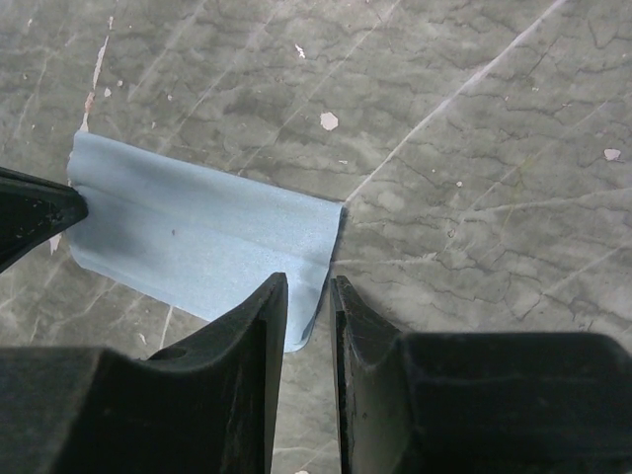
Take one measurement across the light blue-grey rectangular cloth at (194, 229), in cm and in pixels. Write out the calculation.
True size ≈ 6.9 cm
Edges: (173, 306), (211, 170)
Size in pixels = √((211 − 173)² + (306 − 170)²) = 141 px
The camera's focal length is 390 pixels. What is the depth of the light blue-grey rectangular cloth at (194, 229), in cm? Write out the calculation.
Depth = focal length × true size / size in pixels = 390 × 6.9 / 141 = 19.1 cm
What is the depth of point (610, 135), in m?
0.125
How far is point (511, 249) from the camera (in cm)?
13.9
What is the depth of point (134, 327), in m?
0.196
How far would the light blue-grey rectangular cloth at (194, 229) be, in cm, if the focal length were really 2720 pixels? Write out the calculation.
Depth = focal length × true size / size in pixels = 2720 × 6.9 / 141 = 133.1 cm
